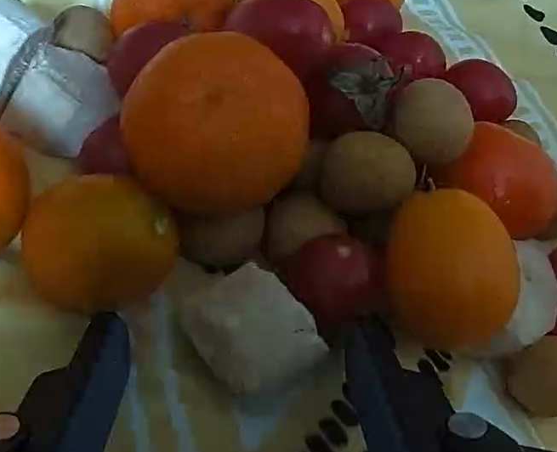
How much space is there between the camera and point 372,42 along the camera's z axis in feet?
0.62

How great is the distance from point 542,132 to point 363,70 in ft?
0.35

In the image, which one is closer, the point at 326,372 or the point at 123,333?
the point at 123,333

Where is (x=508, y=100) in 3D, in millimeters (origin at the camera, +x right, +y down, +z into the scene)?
(88, -46, 182)

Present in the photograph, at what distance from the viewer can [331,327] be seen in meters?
0.12

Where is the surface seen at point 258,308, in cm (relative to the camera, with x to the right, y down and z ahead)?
(-0.4, 1.8, 11.2)

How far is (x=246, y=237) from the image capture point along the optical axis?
0.13m

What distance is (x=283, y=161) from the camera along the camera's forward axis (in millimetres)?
113

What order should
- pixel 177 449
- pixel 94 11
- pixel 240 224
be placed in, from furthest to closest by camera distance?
1. pixel 94 11
2. pixel 240 224
3. pixel 177 449

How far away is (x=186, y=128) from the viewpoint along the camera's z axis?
10.4 centimetres

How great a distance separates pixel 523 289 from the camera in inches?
5.52

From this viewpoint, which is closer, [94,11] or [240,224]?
[240,224]

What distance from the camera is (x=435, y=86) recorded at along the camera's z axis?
0.445ft

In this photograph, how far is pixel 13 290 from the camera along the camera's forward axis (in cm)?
11.2

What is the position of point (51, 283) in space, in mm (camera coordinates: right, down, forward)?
(-50, 13, 107)

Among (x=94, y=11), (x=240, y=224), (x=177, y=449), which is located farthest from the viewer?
(x=94, y=11)

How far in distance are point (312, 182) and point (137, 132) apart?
50mm

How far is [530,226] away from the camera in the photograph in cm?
14.8

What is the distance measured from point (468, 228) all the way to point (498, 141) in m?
0.05

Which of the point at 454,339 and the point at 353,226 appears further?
the point at 353,226

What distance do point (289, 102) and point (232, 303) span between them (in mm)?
45

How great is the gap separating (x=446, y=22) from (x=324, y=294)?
0.580 ft

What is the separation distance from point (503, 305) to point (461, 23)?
0.17 metres
